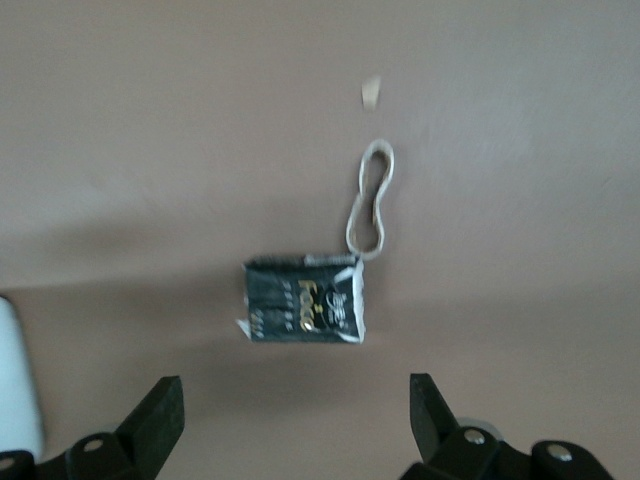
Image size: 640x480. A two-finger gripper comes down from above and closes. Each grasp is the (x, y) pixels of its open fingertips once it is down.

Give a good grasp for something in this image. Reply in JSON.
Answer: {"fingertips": [[325, 344], [326, 242]]}

